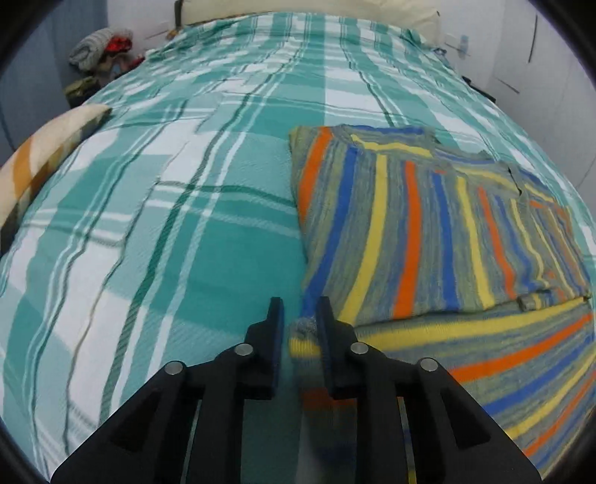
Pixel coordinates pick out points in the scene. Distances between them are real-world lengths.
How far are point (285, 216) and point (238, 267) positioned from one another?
1.72 inches

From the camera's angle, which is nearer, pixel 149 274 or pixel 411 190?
pixel 149 274

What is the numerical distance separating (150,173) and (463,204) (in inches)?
10.21

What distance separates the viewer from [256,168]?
6.56 inches

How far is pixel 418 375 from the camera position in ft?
0.200

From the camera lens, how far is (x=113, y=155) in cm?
18.3

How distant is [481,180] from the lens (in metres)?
0.172

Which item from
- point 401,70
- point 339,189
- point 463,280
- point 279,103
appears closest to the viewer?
point 463,280

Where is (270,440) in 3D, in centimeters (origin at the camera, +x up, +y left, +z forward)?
(-8.3, 1.1, 7.3)

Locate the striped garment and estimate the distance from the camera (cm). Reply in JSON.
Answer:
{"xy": [429, 230], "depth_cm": 12.9}

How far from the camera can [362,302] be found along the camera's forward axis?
108mm

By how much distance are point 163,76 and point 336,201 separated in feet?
2.200

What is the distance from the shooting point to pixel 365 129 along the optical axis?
0.205m

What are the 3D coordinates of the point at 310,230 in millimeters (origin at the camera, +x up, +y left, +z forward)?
(9, -7, 130)

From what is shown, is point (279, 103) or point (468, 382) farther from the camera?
point (279, 103)

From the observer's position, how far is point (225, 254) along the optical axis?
0.124 meters

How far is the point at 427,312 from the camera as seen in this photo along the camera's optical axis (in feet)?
0.336

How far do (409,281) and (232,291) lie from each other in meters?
0.092
